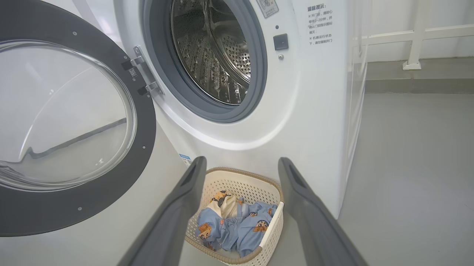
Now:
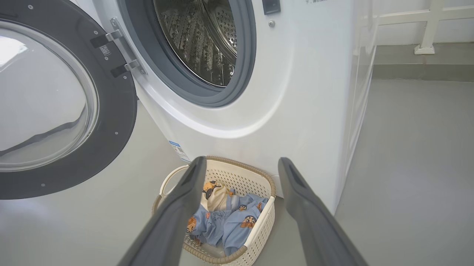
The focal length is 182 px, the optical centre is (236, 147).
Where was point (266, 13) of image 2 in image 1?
[276, 49]
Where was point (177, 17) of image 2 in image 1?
[189, 43]
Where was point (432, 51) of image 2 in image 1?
[419, 66]
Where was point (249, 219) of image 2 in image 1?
[261, 223]
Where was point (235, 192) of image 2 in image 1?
[244, 200]
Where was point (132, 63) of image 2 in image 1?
[151, 85]
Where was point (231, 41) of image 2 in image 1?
[235, 62]
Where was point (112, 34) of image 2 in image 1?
[135, 60]
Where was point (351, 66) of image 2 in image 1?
[346, 90]
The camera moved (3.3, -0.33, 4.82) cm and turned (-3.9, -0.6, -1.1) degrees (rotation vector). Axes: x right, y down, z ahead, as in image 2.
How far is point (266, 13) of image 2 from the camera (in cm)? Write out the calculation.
In image 1: (276, 49)
Lens distortion: small
Corrected for the turn = (276, 49) rotated by (3.9, 0.6, 1.1) degrees = (282, 33)
Disparity in y = 33 − 13 = 20 px
Pixels from centre = 33 − 147 = -114 px
Depth = (focal length × move down − pixels from centre × move ahead) / disparity = (182 × (-0.33) − (-114) × 4.82) / 20 = (-60.06 − (-549.48)) / 20 = 489.42 / 20 = 24.5 cm
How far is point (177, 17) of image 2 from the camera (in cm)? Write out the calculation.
In image 1: (189, 43)
Lens distortion: small
Corrected for the turn = (189, 43) rotated by (3.9, 0.6, 1.1) degrees = (191, 25)
Disparity in x = 191 − 177 = 14 px
Pixels from centre = 191 − 236 = -45 px
Depth = (focal length × move right − pixels from centre × move ahead) / disparity = (182 × 3.3 − (-45) × 4.82) / 14 = (600.6 − (-216.9)) / 14 = 817.5 / 14 = 58.4 cm
